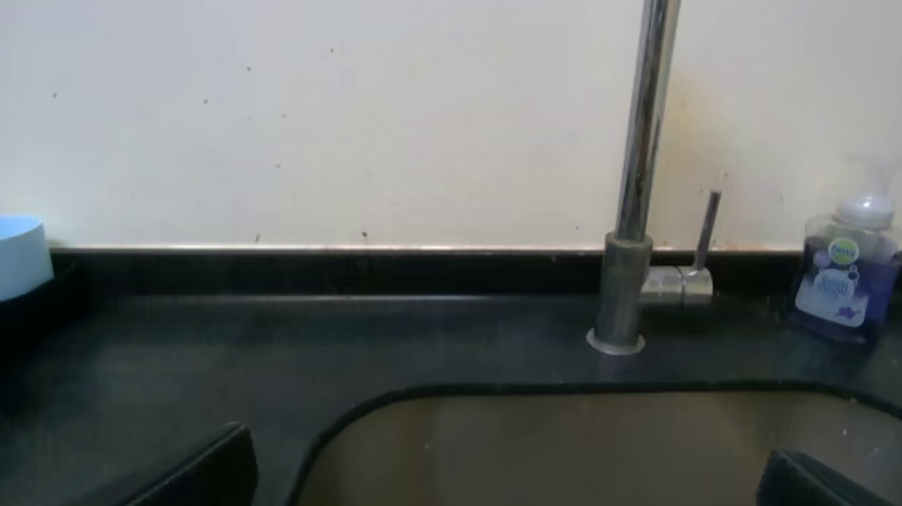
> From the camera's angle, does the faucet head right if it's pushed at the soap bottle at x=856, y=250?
Yes
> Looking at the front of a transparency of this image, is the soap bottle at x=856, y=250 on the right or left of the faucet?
Right
